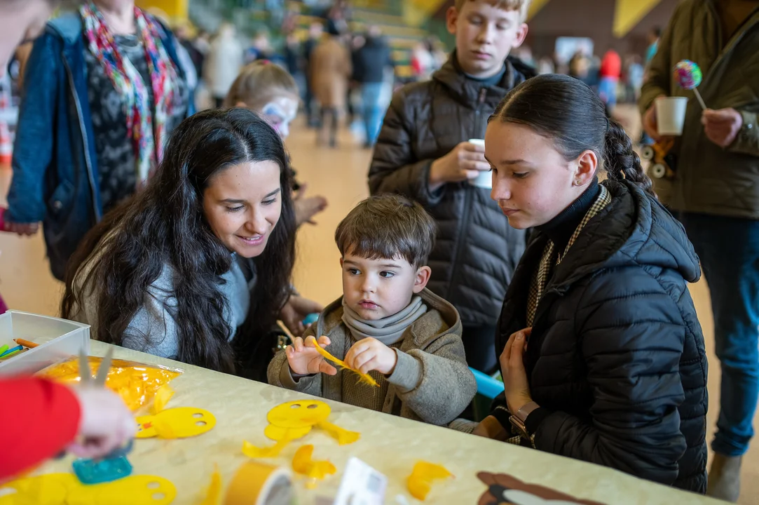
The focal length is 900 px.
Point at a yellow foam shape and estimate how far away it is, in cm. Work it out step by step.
Pixel: (126, 492)
Edges: (69, 496), (176, 489)
Size in the image = √((176 − 69)² + (496 − 489)²) = 107 px
Actual size ≈ 12.4 cm
Depth = focal length × actual size / size in the image = 900 × 12.4 / 107 = 104.3 cm
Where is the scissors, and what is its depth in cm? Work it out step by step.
Pixel: (115, 456)
Edges: (83, 349), (106, 481)
Size in the image = √((106 − 83)² + (481 − 349)²) = 134 px
Actual size ≈ 15.7 cm
Depth = focal length × actual size / size in the image = 900 × 15.7 / 134 = 105.4 cm
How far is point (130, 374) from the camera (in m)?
1.238
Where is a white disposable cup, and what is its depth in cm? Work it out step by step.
Pixel: (483, 175)
Edges: (476, 138), (485, 189)
Size in the image = √((485 − 476)² + (189 − 138)²) = 52 px
Actual size ≈ 9.3 cm
Depth = focal length × actual size / size in the image = 900 × 9.3 / 52 = 161.0 cm
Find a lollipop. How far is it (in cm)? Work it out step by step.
Pixel: (689, 78)
Edges: (680, 62), (705, 109)
Size in the image = √((705 − 680)² + (109 − 62)²) = 53 px
Actual size ≈ 10.1 cm
Depth = focal length × actual size / size in the image = 900 × 10.1 / 53 = 171.5 cm
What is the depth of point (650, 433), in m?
1.154
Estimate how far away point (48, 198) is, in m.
1.995
